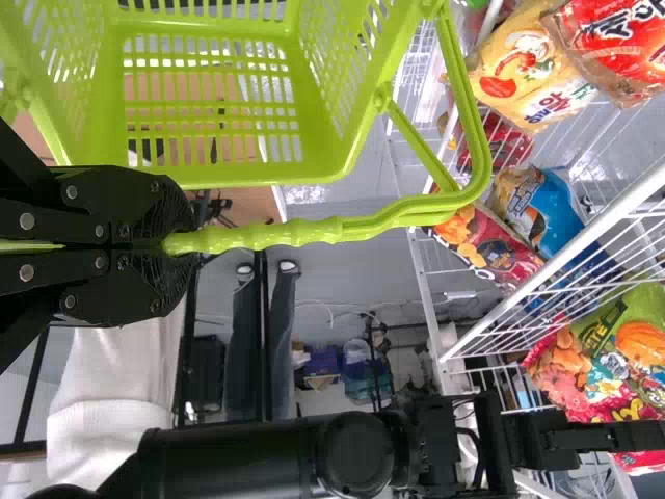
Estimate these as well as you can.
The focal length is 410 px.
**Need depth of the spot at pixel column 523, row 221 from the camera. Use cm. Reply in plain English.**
Seen from the camera, the spot at pixel column 523, row 221 lies at a depth of 66.0 cm.

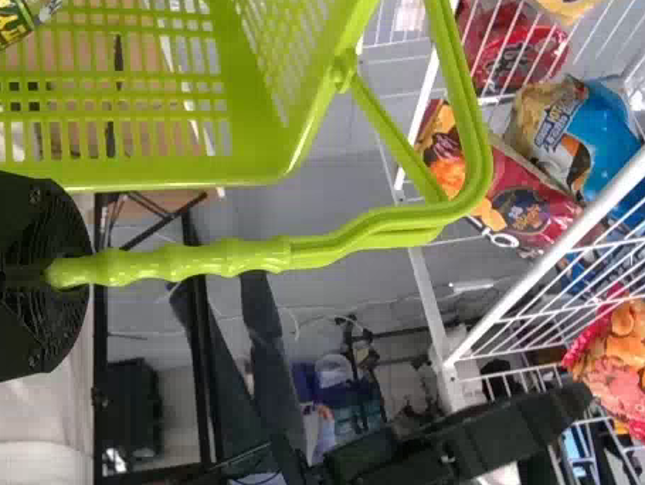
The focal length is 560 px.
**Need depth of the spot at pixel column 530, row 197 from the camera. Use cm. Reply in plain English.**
Seen from the camera, the spot at pixel column 530, row 197 lies at a depth of 66.7 cm.

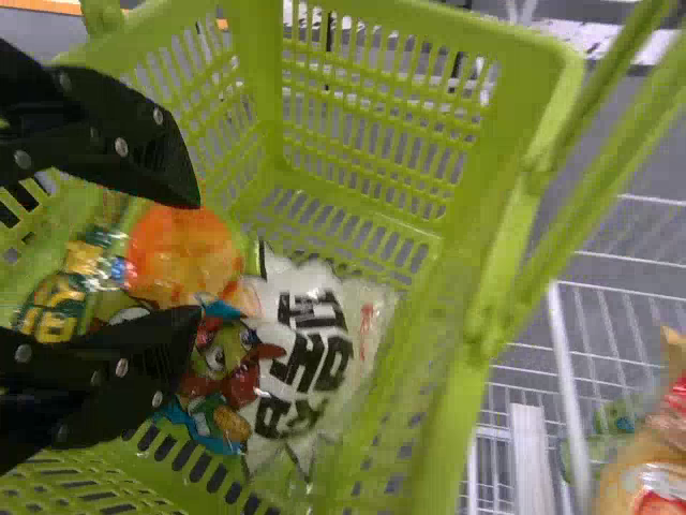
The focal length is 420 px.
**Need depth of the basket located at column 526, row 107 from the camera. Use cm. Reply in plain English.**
Seen from the camera, the basket located at column 526, row 107 lies at a depth of 26.6 cm.

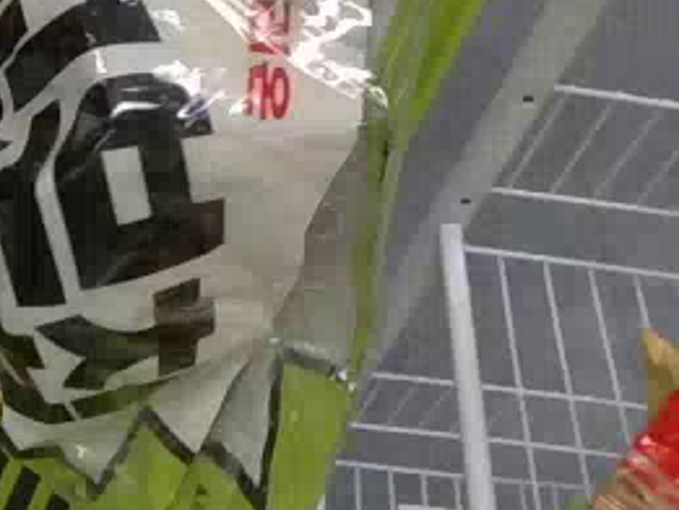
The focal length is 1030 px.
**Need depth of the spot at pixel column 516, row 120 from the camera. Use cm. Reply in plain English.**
Seen from the camera, the spot at pixel column 516, row 120 lies at a depth of 45.7 cm.

